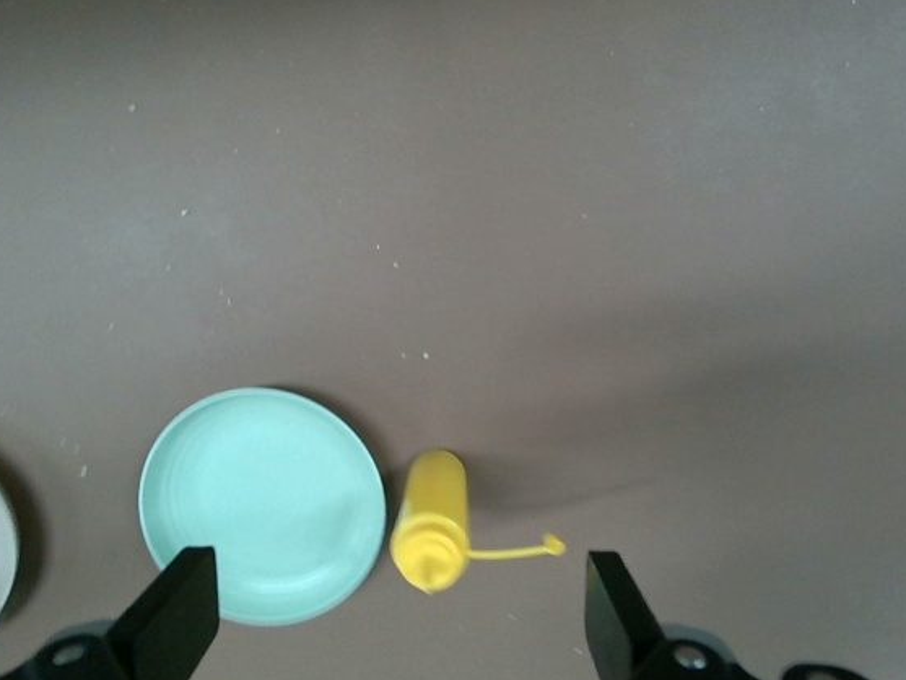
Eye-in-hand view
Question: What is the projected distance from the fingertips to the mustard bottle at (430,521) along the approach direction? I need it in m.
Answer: 0.214 m ahead.

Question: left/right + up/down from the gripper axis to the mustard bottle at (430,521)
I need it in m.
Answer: The sideways and vertical offset from the gripper's axis to the mustard bottle at (430,521) is 0.001 m right and 0.079 m down.

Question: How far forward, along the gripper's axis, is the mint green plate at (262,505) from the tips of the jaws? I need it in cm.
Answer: Close to 34.9 cm.

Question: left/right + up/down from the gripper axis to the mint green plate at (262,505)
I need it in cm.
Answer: It's 14.2 cm left and 12.2 cm down in the gripper's frame.

